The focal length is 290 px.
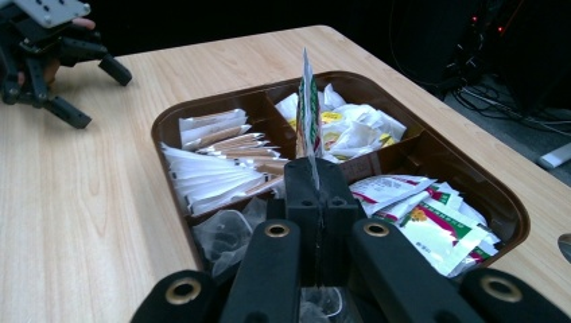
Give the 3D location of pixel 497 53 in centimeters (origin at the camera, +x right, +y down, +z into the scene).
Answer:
(126.4, -64.4, 172.5)

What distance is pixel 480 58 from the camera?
1.685m

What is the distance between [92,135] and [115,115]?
0.041 meters

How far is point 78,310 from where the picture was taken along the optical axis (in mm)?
213

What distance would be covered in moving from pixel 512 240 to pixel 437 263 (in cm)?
6.2

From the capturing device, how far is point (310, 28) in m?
0.597

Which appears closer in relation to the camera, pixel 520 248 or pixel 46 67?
pixel 520 248

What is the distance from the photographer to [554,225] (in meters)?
0.306

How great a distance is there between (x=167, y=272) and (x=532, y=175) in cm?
42.2

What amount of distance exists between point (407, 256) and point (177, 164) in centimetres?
22.0

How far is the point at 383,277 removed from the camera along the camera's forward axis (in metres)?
0.055

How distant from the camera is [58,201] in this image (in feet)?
0.896

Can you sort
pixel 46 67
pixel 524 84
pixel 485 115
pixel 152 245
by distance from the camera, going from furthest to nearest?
pixel 485 115 > pixel 524 84 > pixel 46 67 > pixel 152 245

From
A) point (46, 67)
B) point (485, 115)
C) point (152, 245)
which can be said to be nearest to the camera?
point (152, 245)

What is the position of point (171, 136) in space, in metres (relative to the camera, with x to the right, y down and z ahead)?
(-0.110, -0.024, 0.284)

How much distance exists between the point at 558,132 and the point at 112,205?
2020 millimetres

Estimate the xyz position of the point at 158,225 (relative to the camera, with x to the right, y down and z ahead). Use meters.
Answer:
(-0.115, 0.058, 0.266)

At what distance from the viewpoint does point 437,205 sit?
0.252m

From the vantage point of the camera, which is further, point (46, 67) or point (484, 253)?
point (46, 67)

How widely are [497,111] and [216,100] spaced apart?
182.7 centimetres

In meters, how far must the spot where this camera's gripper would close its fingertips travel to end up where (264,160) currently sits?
0.149

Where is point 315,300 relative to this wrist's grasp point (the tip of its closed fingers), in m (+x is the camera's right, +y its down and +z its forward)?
(0.011, 0.082, 0.073)

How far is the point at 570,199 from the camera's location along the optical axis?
0.334 metres

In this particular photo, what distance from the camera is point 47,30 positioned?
0.306 m

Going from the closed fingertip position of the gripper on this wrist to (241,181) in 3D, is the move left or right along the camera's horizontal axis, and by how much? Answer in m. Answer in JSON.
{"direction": "left", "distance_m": 0.044}

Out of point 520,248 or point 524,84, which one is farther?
point 524,84

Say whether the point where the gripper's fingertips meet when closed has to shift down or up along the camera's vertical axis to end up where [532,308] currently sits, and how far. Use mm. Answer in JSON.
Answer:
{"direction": "down", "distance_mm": 18}
